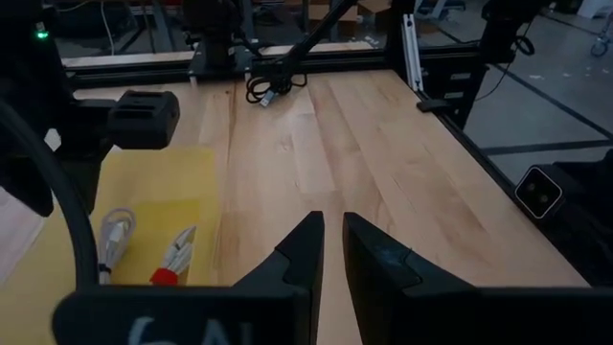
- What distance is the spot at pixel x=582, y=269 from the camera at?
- ~294 mm
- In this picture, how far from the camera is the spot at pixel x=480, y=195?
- ~379 mm
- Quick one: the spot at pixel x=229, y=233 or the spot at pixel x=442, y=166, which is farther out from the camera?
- The spot at pixel x=442, y=166
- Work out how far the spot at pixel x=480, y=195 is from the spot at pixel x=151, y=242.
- ~380 mm
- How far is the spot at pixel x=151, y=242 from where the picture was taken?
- ~319 mm
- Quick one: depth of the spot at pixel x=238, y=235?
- ~329 mm
